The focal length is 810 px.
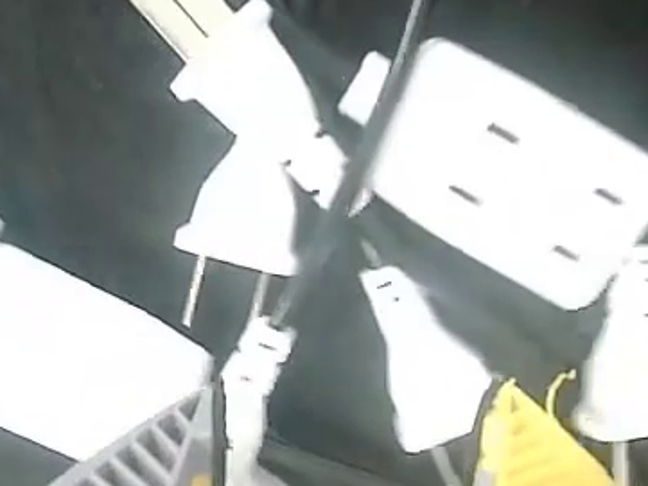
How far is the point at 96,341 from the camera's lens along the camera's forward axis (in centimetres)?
15.2

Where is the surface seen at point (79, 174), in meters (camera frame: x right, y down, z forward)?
(-0.048, -0.013, 0.160)

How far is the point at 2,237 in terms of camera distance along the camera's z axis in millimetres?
164

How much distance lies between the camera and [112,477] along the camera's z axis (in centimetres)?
10.0

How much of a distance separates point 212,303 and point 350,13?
0.063m

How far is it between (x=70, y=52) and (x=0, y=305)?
49 millimetres

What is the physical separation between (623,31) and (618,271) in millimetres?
42

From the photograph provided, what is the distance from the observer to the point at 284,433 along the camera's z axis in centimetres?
17.4

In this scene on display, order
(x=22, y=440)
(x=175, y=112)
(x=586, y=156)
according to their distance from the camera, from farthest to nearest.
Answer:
(x=22, y=440)
(x=175, y=112)
(x=586, y=156)

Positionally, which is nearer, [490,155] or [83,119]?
[490,155]

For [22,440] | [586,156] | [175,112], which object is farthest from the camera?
[22,440]

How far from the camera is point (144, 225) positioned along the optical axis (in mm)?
162

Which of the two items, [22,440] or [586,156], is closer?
[586,156]

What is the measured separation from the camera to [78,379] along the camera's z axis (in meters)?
0.153

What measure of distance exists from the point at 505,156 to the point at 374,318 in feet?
0.149

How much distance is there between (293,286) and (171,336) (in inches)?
1.14

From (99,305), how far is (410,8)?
0.078 m

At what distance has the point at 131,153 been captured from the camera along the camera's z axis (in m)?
0.158

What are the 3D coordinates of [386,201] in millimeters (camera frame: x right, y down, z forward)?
(11, -8, 151)

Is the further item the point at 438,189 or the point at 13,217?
the point at 13,217

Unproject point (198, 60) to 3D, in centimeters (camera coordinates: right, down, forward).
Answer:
(-2.1, -3.0, 13.7)

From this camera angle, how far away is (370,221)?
15.2cm

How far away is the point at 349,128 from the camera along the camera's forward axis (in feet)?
0.480
